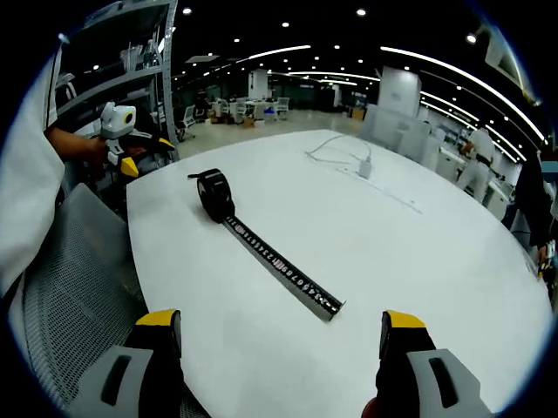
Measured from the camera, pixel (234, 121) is 389.1 cm away.
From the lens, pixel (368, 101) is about 419.2 cm away.
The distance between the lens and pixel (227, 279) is 23.5 cm.
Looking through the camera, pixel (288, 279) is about 23.1 cm away.
